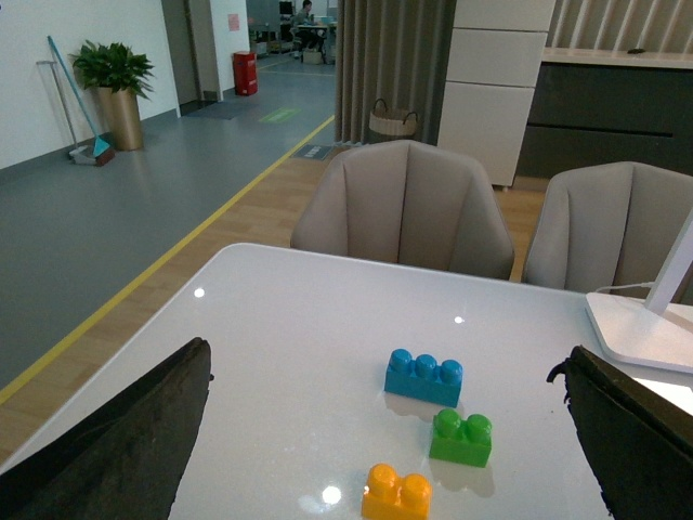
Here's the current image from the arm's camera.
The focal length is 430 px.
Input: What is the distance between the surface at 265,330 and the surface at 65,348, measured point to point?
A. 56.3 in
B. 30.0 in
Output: A. 56.3 in
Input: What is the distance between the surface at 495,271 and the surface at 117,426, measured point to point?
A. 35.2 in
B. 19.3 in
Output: A. 35.2 in
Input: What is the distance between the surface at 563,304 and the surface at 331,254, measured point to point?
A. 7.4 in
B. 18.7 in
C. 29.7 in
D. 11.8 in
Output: B. 18.7 in
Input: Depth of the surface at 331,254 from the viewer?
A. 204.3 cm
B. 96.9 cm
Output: B. 96.9 cm
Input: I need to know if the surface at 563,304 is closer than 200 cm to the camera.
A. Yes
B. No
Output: A. Yes
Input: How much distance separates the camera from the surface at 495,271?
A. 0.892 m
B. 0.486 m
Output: A. 0.892 m
